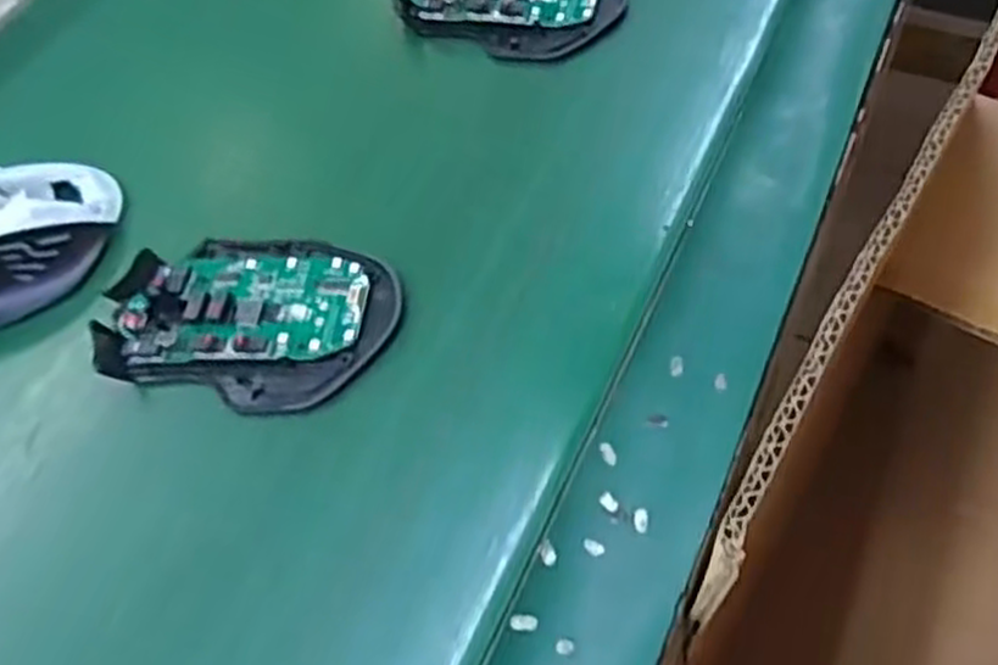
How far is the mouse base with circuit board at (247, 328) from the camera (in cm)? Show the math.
Edge pixels: (89, 322), (402, 322)
Actual size ≈ 12.5 cm
Apparent size = 402 - 89 = 313 px
Focal length ≈ 900 px
Depth = focal length * actual size / apparent size = 900 * 12.5 / 313 = 35.9 cm
